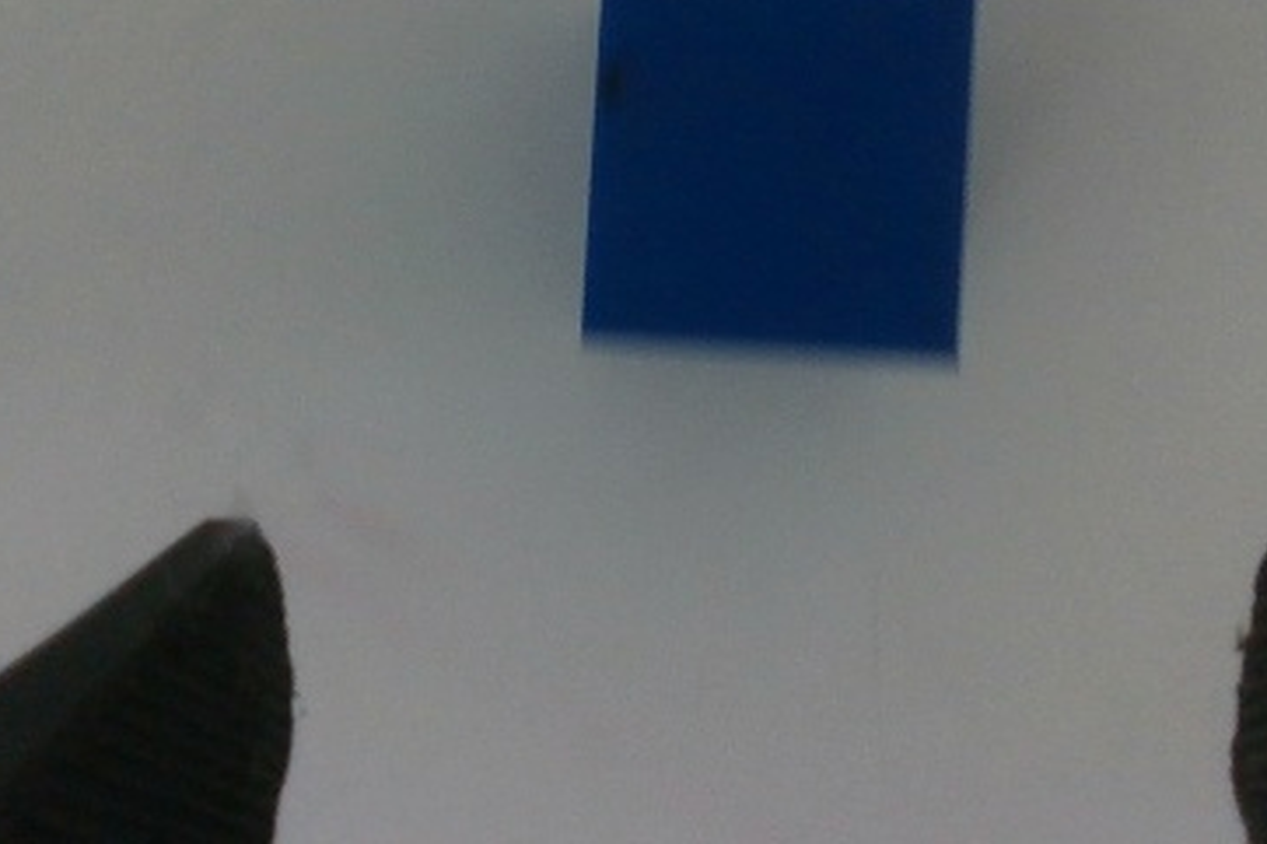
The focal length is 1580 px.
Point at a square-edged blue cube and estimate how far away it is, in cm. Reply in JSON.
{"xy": [778, 148], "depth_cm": 20.6}
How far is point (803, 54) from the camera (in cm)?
20.7
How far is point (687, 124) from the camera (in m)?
0.206
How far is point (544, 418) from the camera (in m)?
0.254
